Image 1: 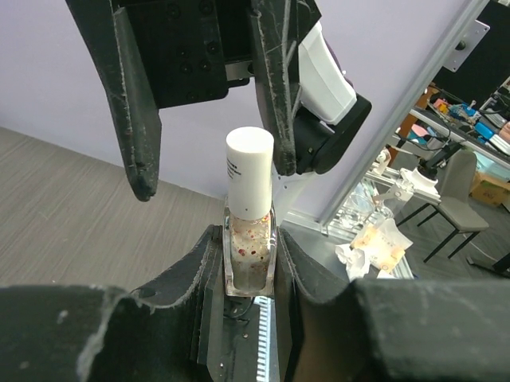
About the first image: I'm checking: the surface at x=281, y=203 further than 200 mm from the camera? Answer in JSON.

{"answer": true}

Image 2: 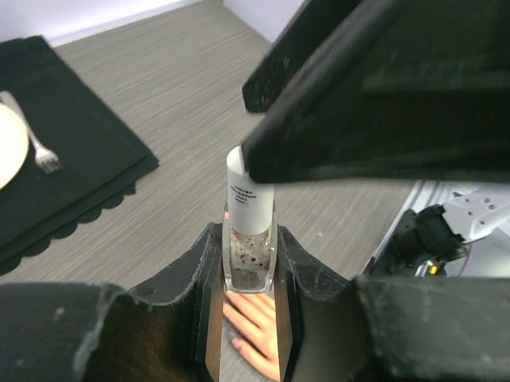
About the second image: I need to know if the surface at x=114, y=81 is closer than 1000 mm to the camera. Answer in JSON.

{"answer": true}

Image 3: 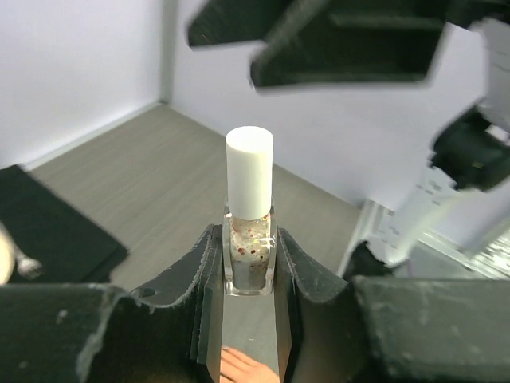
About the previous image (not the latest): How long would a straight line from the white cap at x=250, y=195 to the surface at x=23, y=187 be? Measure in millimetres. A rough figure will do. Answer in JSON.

{"answer_mm": 467}

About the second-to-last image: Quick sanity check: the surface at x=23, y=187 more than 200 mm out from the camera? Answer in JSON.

{"answer": true}

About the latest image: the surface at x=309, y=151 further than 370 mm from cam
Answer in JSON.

{"answer": true}

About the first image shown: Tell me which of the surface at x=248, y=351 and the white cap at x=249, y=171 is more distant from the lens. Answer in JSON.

{"answer": "surface at x=248, y=351"}

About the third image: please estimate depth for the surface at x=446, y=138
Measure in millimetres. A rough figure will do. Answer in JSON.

{"answer_mm": 428}

